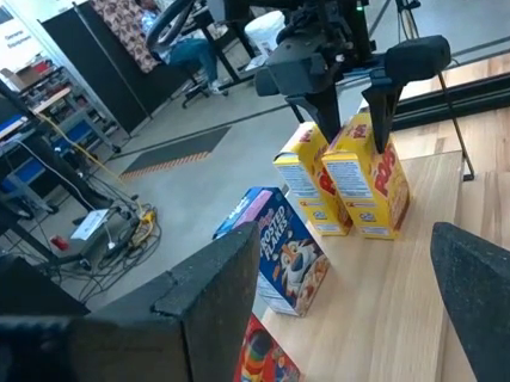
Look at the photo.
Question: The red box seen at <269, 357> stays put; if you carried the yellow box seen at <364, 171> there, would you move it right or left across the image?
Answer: left

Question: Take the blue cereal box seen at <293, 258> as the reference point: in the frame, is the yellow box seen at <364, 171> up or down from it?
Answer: up

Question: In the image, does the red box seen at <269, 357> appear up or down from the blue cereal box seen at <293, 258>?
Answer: down

